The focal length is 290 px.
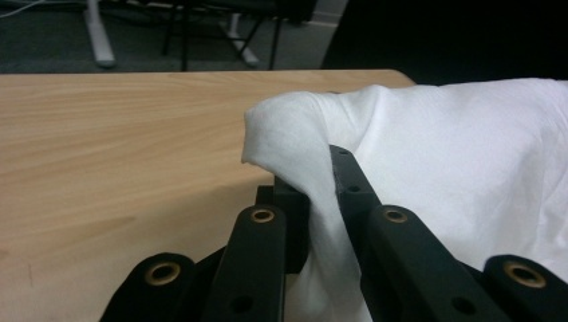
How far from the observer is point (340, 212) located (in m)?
0.083

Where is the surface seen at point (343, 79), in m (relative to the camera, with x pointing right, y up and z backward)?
(0.103, 0.142, -0.506)

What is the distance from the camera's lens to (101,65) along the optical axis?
1275 millimetres

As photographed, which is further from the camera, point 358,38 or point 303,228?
point 358,38

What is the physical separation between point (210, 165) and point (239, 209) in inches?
2.19

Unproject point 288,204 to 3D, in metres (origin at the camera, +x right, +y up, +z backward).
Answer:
(0.001, -0.012, -0.084)

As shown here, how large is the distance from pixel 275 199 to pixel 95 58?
153.3 centimetres

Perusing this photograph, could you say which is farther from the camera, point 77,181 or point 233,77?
point 233,77

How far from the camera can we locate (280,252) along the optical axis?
2.40 inches

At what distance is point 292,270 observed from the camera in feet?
0.278

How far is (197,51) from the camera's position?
161.8cm

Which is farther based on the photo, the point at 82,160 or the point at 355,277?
the point at 82,160

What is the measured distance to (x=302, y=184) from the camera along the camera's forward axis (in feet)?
0.287

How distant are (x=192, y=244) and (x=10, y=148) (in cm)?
16.7

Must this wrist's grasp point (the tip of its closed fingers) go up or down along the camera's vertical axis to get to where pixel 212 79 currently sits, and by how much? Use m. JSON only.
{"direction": "up", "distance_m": 0.103}

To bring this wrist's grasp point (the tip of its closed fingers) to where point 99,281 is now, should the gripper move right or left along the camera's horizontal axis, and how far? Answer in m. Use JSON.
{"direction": "left", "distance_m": 0.123}

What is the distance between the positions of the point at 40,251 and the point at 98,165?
7.9 cm

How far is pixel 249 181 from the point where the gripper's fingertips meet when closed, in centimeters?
17.9

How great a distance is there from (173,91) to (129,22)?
160.6cm

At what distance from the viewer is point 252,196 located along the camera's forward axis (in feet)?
0.884

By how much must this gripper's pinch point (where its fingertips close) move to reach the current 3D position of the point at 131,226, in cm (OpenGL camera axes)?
(-11.9, -5.3, -10.9)

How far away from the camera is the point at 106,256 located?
0.645 feet

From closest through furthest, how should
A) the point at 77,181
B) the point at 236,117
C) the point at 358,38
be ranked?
the point at 77,181
the point at 236,117
the point at 358,38

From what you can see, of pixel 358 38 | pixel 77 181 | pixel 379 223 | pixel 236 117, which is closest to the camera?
pixel 379 223

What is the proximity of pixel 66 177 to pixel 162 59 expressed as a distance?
4.577 feet

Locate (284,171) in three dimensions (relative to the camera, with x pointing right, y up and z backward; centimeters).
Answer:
(0.0, -0.3, -9.2)

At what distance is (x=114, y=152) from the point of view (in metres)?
0.258
